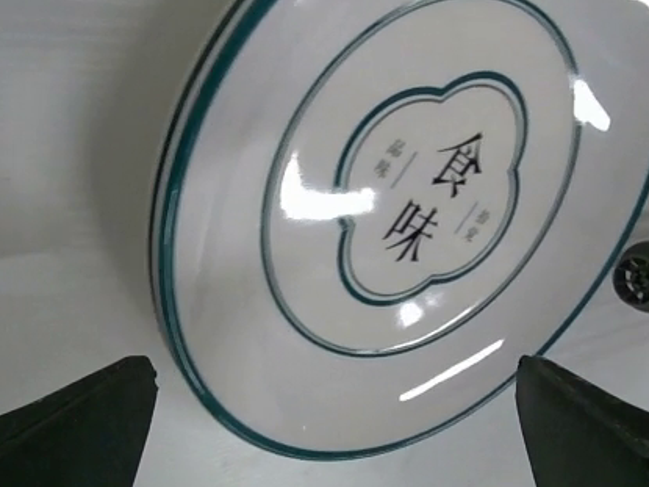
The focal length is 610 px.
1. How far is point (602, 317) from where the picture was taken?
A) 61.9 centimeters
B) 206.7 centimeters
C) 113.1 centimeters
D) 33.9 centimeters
D
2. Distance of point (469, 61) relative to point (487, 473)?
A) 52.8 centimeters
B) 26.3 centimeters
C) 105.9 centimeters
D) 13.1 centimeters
B
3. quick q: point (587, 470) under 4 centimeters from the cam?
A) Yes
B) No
B
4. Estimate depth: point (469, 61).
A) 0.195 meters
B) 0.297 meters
A
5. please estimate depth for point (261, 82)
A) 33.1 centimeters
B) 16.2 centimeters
B
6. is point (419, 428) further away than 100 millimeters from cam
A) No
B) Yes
B
